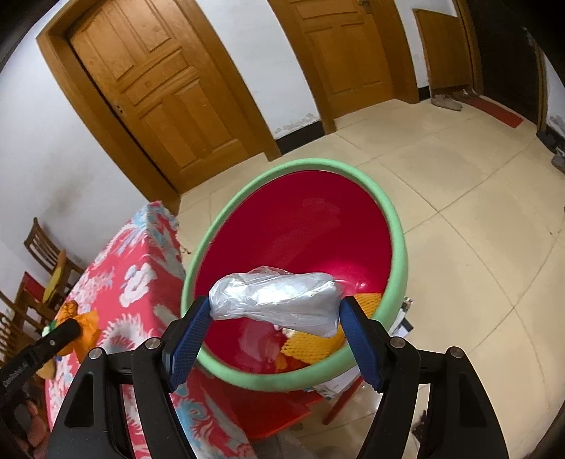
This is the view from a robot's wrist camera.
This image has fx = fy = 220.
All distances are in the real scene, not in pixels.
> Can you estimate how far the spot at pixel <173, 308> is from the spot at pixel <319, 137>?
The estimated distance from the spot at pixel <173, 308> to the spot at pixel <319, 137> is 147.4 centimetres.
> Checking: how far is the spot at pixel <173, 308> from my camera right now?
The camera sees the spot at pixel <173, 308> at a depth of 23.0 centimetres.
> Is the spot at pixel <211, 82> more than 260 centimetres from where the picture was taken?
nope
